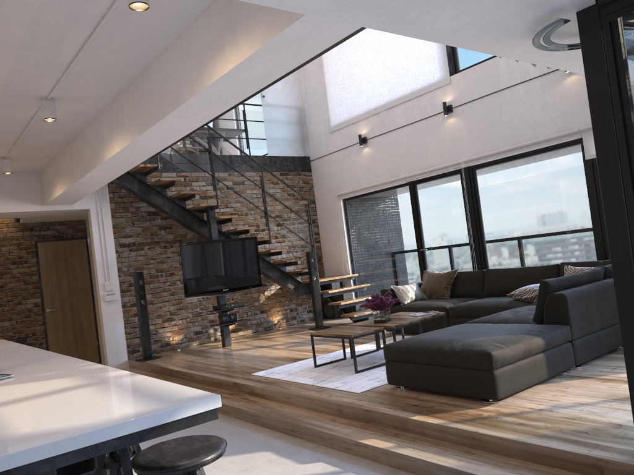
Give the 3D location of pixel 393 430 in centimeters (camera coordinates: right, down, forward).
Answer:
(50, 120, 358)

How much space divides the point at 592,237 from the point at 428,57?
131 inches

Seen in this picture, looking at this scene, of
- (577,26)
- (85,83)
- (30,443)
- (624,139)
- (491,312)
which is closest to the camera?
(30,443)

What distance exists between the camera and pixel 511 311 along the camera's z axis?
4.96 m

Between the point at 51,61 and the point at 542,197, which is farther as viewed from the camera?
the point at 542,197

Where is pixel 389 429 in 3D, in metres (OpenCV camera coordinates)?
(0.47, 1.21, 3.61)

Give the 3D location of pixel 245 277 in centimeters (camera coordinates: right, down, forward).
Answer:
(-103, 45, 789)

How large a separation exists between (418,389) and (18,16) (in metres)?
3.59

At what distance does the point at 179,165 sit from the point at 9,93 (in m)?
3.16

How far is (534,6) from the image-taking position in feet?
7.89

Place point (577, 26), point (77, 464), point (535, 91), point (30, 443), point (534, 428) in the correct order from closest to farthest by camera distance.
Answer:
1. point (30, 443)
2. point (77, 464)
3. point (577, 26)
4. point (534, 428)
5. point (535, 91)

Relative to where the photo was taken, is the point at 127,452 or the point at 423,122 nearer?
the point at 127,452

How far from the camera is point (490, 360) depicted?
11.5 feet

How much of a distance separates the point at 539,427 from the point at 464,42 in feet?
6.85

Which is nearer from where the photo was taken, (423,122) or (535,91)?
(535,91)

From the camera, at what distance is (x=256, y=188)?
8.12m

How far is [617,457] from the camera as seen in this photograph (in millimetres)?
2499

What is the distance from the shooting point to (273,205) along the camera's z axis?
827 cm

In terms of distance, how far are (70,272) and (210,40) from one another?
681cm

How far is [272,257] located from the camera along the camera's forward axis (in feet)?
30.6

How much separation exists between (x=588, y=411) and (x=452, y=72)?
5410 mm

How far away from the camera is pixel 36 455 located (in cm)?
133

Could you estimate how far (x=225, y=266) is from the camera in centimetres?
770
